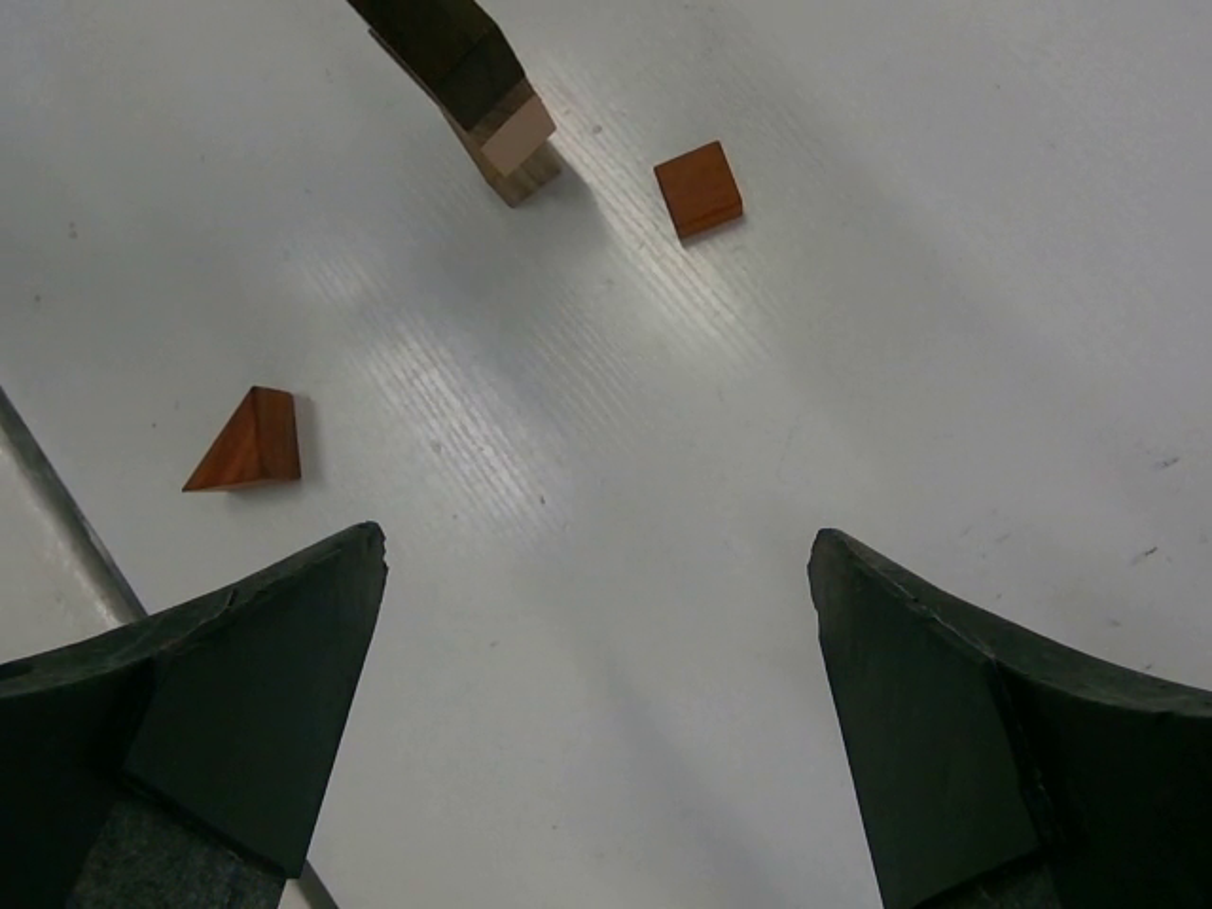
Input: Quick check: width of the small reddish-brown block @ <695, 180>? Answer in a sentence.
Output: The real width of the small reddish-brown block @ <695, 180> is roughly 2.9 centimeters.
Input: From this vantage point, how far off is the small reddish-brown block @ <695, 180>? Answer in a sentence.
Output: The depth of the small reddish-brown block @ <695, 180> is 31.0 centimeters.
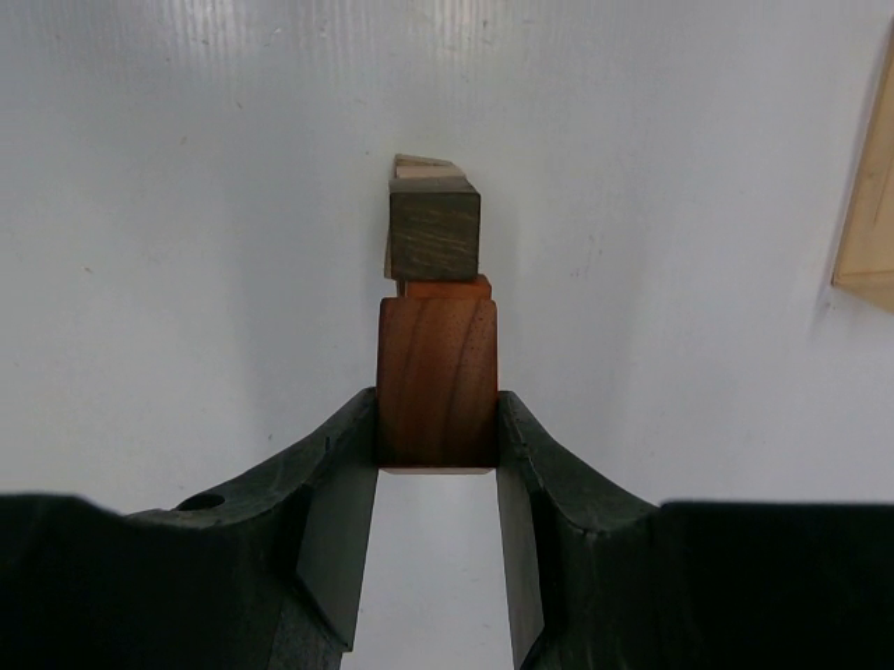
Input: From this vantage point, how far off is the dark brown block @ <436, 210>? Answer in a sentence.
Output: The depth of the dark brown block @ <436, 210> is 18.1 centimeters.
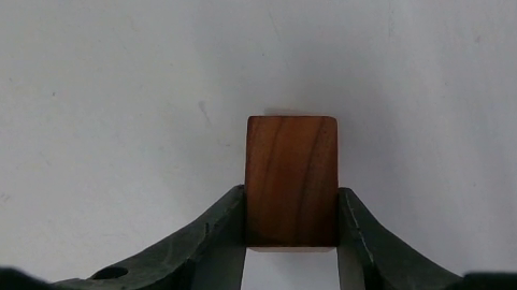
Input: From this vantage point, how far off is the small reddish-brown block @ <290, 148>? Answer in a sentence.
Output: The depth of the small reddish-brown block @ <290, 148> is 13.5 centimeters.
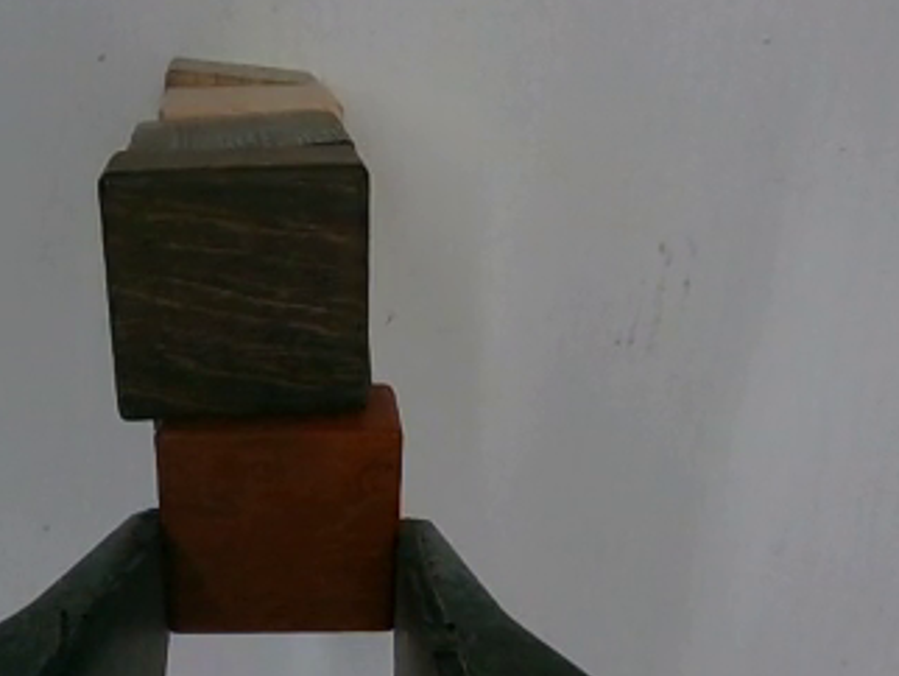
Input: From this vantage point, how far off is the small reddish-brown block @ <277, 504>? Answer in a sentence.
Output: The depth of the small reddish-brown block @ <277, 504> is 13.6 centimeters.
